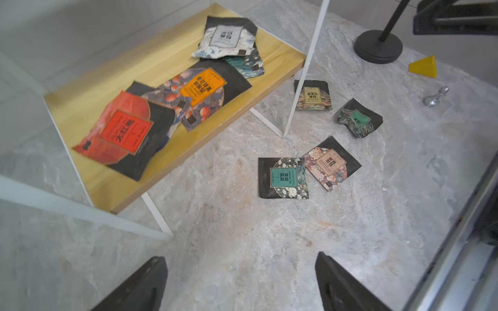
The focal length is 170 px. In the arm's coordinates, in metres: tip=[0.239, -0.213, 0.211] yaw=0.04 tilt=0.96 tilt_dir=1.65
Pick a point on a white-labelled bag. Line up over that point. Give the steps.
White-labelled bag: pixel (226, 36)
Going straight down, the gripper lands at: (250, 262)
Error right in the picture ≈ -0.020 m
Error up in the picture ≈ 0.242 m
Picture right, in the arm's axes = (cos(yaw), sin(yaw)) = (cos(0.04), sin(0.04)) = (0.999, 0.040)
Picture up, in the arm's axes = (-sin(yaw), cos(yaw)) = (-0.040, 0.999)
Move = error right × picture right + error up × picture up = -0.020 × (0.999, 0.040) + 0.242 × (-0.040, 0.999) = (-0.030, 0.241) m
Goal = tip + move = (0.239, -0.213) + (-0.030, 0.241) = (0.209, 0.028) m
Length of the move = √((-0.030)² + 0.241²) = 0.243 m
Already lined up (within 0.02 m)? 0.243 ≥ 0.02, so no
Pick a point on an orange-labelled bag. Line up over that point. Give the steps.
Orange-labelled bag: pixel (201, 85)
Going straight down, the gripper lands at: (250, 262)
Error right in the picture ≈ -0.047 m
Error up in the picture ≈ 0.167 m
Picture right, in the arm's axes = (cos(yaw), sin(yaw)) = (cos(0.04), sin(0.04)) = (0.999, 0.040)
Picture up, in the arm's axes = (-sin(yaw), cos(yaw)) = (-0.040, 0.999)
Move = error right × picture right + error up × picture up = -0.047 × (0.999, 0.040) + 0.167 × (-0.040, 0.999) = (-0.054, 0.165) m
Goal = tip + move = (0.239, -0.213) + (-0.054, 0.165) = (0.185, -0.048) m
Length of the move = √((-0.054)² + 0.165²) = 0.174 m
Already lined up (within 0.02 m)? 0.174 ≥ 0.02, so no
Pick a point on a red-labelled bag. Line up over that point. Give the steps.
Red-labelled bag: pixel (125, 132)
Going straight down, the gripper lands at: (250, 262)
Error right in the picture ≈ -0.119 m
Error up in the picture ≈ 0.109 m
Picture right, in the arm's axes = (cos(yaw), sin(yaw)) = (cos(0.04), sin(0.04)) = (0.999, 0.040)
Picture up, in the arm's axes = (-sin(yaw), cos(yaw)) = (-0.040, 0.999)
Move = error right × picture right + error up × picture up = -0.119 × (0.999, 0.040) + 0.109 × (-0.040, 0.999) = (-0.123, 0.104) m
Goal = tip + move = (0.239, -0.213) + (-0.123, 0.104) = (0.116, -0.109) m
Length of the move = √((-0.123)² + 0.104²) = 0.161 m
Already lined up (within 0.02 m)? 0.161 ≥ 0.02, so no
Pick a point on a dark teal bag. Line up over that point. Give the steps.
Dark teal bag: pixel (248, 63)
Going straight down, the gripper lands at: (250, 262)
Error right in the picture ≈ 0.006 m
Error up in the picture ≈ 0.200 m
Picture right, in the arm's axes = (cos(yaw), sin(yaw)) = (cos(0.04), sin(0.04)) = (0.999, 0.040)
Picture up, in the arm's axes = (-sin(yaw), cos(yaw)) = (-0.040, 0.999)
Move = error right × picture right + error up × picture up = 0.006 × (0.999, 0.040) + 0.200 × (-0.040, 0.999) = (-0.002, 0.200) m
Goal = tip + move = (0.239, -0.213) + (-0.002, 0.200) = (0.237, -0.013) m
Length of the move = √((-0.002)² + 0.200²) = 0.200 m
Already lined up (within 0.02 m)? 0.200 ≥ 0.02, so no
